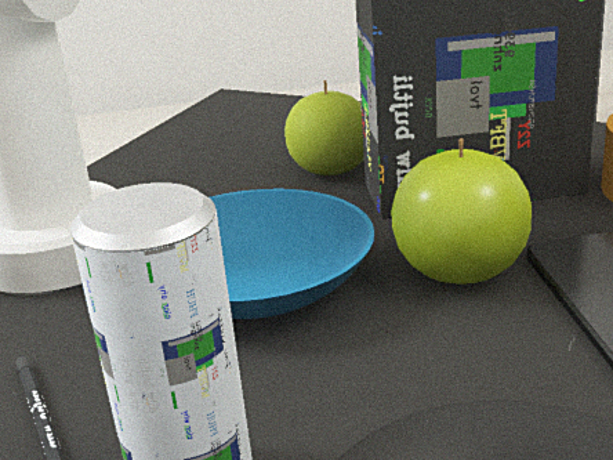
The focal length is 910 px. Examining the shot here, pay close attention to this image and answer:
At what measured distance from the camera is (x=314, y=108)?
2.197 ft

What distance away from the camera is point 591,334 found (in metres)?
0.47

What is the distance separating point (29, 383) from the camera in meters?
0.47

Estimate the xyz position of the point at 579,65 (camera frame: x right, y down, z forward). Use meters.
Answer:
(0.178, -0.107, 0.593)

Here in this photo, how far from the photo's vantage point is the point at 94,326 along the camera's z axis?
0.35 metres

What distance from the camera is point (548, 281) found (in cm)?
51.9

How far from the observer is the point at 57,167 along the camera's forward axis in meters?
0.56

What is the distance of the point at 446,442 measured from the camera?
388 mm

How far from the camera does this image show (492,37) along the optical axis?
57.8 cm

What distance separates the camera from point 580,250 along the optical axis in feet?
1.78

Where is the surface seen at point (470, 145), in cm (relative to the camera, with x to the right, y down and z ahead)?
(11.0, -5.6, 60.8)
